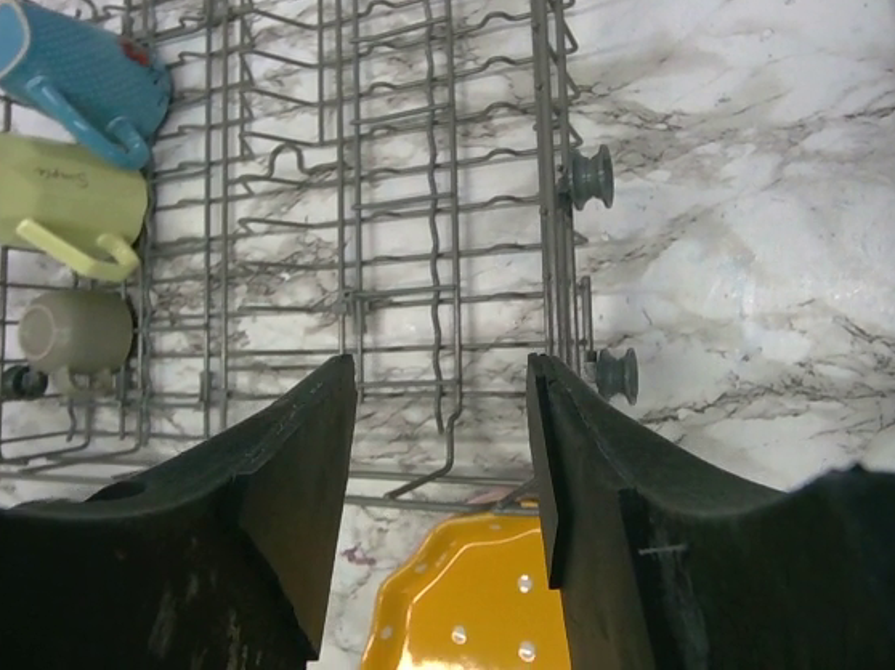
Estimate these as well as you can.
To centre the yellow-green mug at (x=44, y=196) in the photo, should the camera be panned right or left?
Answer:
left
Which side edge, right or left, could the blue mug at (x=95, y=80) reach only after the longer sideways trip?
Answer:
right
